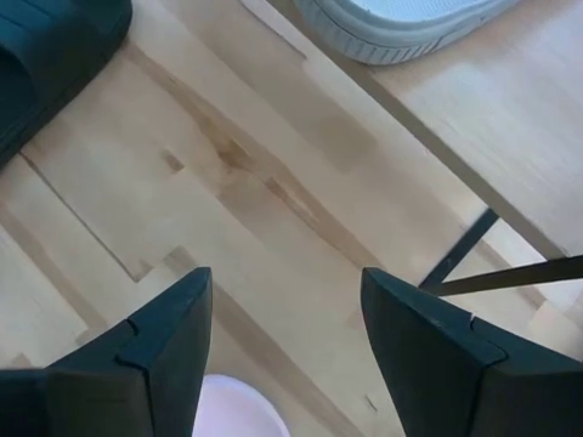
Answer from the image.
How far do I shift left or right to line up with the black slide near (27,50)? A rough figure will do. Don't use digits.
left: seven inches
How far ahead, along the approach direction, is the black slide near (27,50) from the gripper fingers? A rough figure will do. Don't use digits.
eight inches
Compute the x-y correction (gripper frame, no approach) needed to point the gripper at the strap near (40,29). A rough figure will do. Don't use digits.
left: seven inches, then up: three inches
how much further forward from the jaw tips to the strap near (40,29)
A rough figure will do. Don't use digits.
eight inches
